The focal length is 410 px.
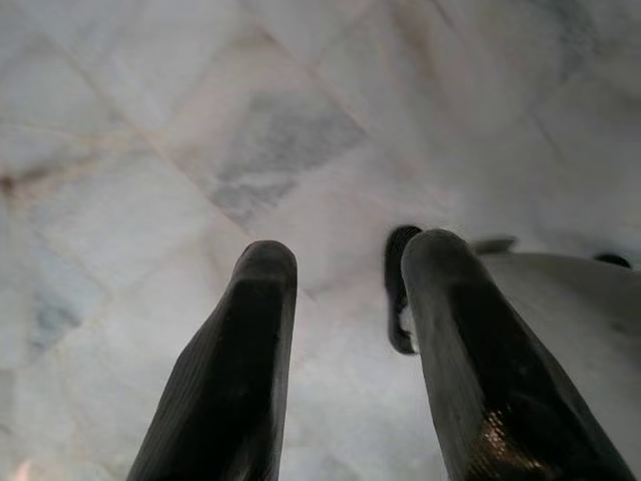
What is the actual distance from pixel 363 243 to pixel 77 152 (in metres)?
0.487

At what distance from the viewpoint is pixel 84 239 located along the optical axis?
66.9cm

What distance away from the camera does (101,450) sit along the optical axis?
694 mm

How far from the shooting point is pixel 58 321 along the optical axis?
682 millimetres

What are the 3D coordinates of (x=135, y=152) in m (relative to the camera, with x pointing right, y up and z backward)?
(-0.306, 0.142, -0.652)

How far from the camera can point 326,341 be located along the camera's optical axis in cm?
64.8

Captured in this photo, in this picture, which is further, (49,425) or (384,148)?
(49,425)

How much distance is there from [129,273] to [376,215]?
0.412 meters

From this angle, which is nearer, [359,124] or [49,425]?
[359,124]

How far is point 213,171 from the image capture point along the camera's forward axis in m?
0.645

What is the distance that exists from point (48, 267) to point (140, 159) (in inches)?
9.51

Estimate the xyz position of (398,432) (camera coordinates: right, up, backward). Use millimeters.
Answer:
(116, -306, -651)

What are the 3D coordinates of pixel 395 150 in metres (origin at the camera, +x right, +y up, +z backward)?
(0.106, 0.138, -0.624)

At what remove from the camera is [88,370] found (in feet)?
2.247

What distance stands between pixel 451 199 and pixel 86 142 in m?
0.590

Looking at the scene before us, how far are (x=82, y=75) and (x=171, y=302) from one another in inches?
15.56

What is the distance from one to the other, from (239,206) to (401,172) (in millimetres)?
257

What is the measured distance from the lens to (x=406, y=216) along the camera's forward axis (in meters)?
0.629

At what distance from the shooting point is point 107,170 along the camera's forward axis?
658 millimetres

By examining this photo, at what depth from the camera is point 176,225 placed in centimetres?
65.6
